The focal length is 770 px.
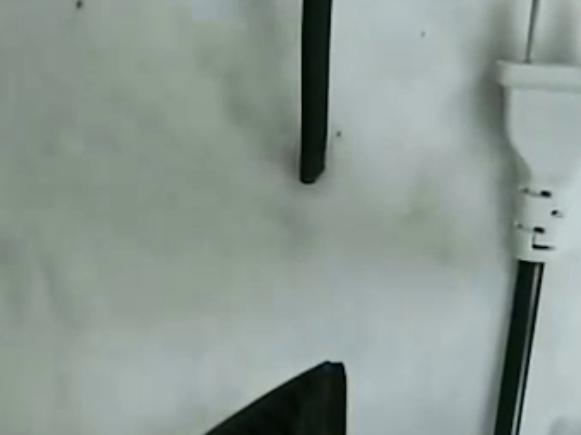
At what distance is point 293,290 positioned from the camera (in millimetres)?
164

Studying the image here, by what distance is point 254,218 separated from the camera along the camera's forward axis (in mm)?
164

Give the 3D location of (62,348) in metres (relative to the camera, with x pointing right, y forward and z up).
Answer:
(-0.049, 0.174, -0.029)

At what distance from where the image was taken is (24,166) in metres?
0.171

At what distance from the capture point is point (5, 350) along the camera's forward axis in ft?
0.578

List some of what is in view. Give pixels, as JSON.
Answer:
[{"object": "cord", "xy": [516, 331]}]

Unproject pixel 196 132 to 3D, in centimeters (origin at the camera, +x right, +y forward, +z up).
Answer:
(-1.9, 16.4, 1.7)

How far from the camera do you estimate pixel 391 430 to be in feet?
0.536

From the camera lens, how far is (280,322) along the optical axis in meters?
0.165

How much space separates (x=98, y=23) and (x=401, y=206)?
2.75 inches

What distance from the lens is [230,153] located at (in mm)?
163

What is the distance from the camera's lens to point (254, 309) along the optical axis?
16.6 centimetres

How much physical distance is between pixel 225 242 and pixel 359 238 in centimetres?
2.8

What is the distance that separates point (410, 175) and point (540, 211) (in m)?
0.027

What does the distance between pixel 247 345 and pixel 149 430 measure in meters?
0.030
